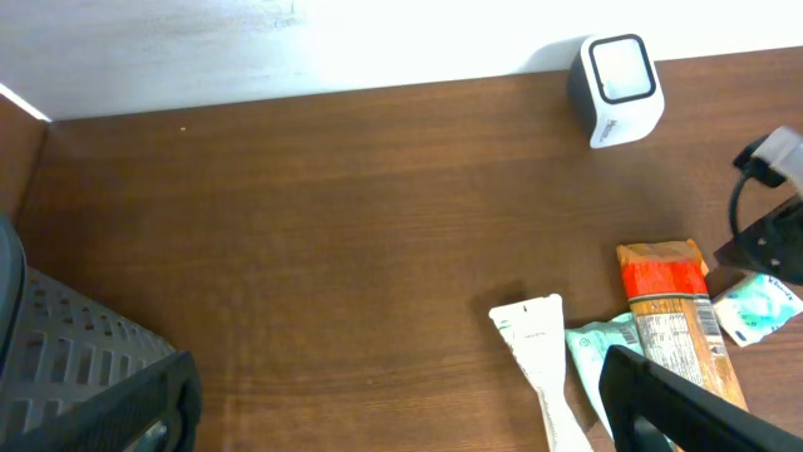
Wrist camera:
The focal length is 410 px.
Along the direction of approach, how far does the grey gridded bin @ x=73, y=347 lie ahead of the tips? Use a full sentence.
The grey gridded bin lies ahead of the gripper tips, along the gripper axis, by 138 millimetres.

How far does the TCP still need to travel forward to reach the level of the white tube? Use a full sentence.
The along-axis distance from the fingertips to the white tube works out to 277 millimetres.

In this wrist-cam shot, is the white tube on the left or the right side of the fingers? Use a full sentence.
To bring the tool in line with the white tube, nudge it right.

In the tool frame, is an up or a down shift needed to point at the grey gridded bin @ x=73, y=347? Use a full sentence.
In the gripper's own frame, the vertical direction toward the grey gridded bin @ x=73, y=347 is down.

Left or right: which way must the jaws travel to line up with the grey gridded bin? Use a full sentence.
The grey gridded bin is positioned to the gripper's left.

